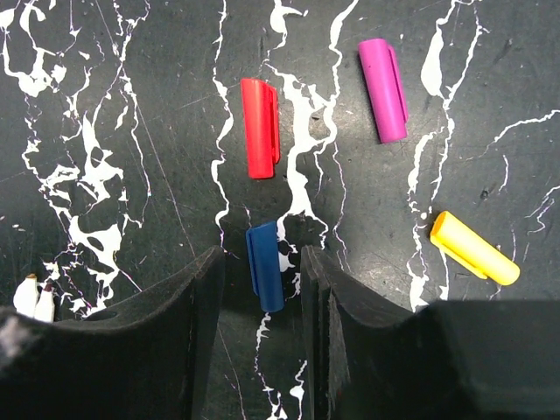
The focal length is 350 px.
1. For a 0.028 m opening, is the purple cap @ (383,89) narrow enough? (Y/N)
Y.
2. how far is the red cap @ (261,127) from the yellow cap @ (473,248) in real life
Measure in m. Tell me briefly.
distance from the yellow cap @ (473,248) to the red cap @ (261,127) is roughly 0.104 m
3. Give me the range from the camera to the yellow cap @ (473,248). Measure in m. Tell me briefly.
Seen from the camera, the yellow cap @ (473,248) lies at a depth of 0.146 m.
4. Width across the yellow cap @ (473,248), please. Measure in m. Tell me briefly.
From the image, the width of the yellow cap @ (473,248) is estimated at 0.016 m.
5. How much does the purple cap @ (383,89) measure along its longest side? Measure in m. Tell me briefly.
In the real world, the longest dimension of the purple cap @ (383,89) is about 0.041 m.
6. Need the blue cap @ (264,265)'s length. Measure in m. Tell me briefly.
Tip to tip, the blue cap @ (264,265) measures about 0.040 m.
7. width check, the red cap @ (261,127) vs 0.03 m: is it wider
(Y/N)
N.
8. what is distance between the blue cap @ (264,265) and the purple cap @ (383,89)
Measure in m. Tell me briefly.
distance from the blue cap @ (264,265) to the purple cap @ (383,89) is roughly 0.090 m
